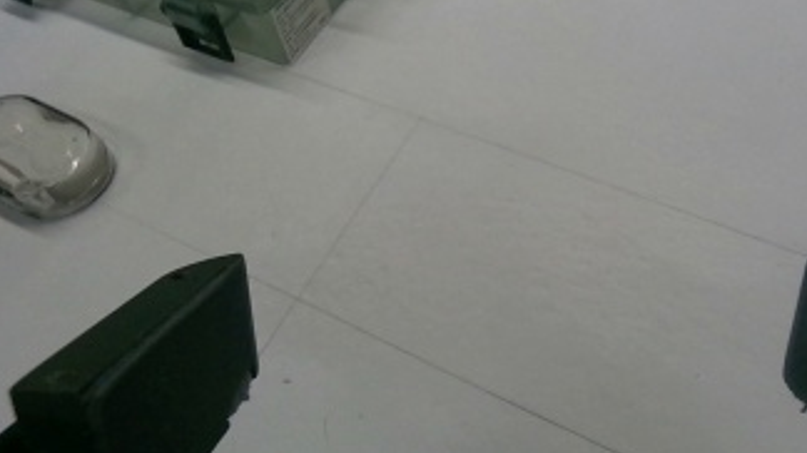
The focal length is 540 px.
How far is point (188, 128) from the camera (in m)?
0.236
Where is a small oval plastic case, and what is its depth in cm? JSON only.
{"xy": [23, 148], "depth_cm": 21.2}
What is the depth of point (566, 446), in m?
0.168
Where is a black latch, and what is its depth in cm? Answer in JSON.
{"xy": [190, 13], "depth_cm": 23.0}
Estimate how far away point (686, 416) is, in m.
0.171
